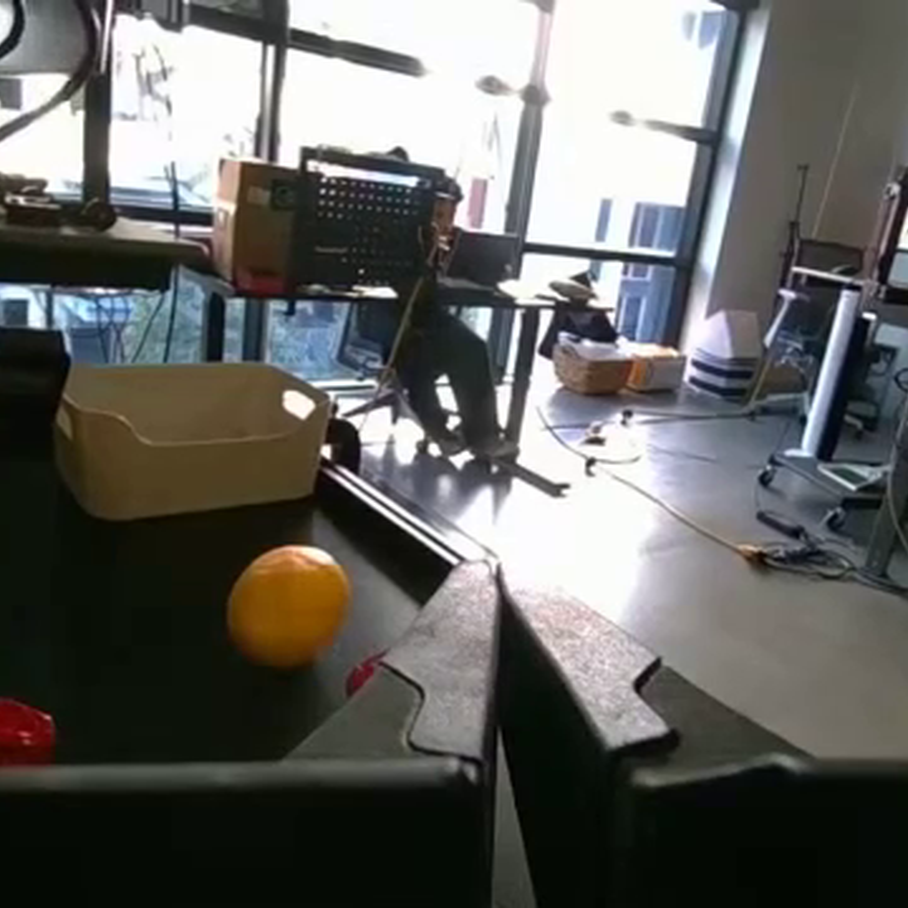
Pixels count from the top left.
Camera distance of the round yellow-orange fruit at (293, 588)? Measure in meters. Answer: 0.402 m.
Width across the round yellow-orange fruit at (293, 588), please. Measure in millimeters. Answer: 65 mm.
